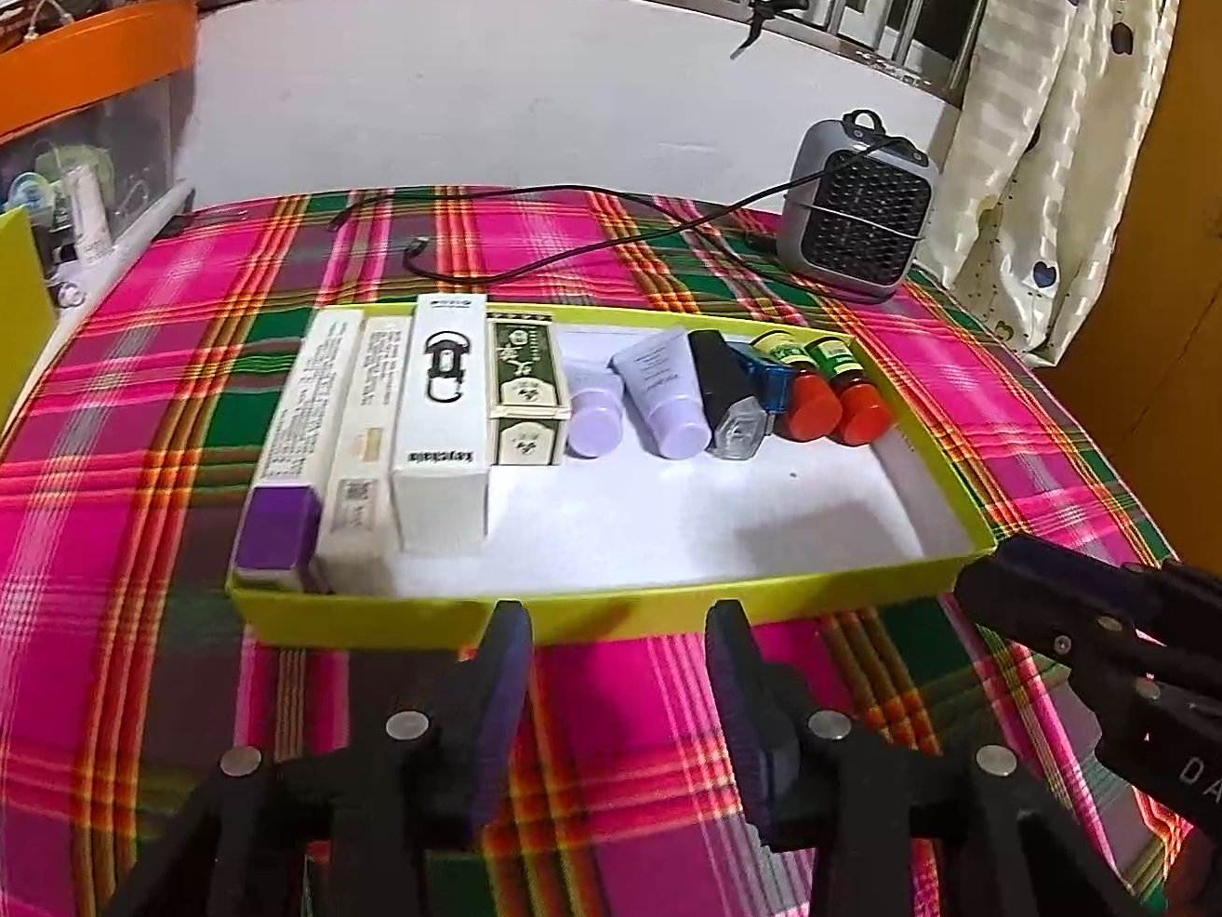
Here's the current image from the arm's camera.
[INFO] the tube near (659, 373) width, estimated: 2.8 cm
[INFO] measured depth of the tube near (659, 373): 25.1 cm
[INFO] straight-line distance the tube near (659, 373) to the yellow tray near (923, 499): 14.0 cm
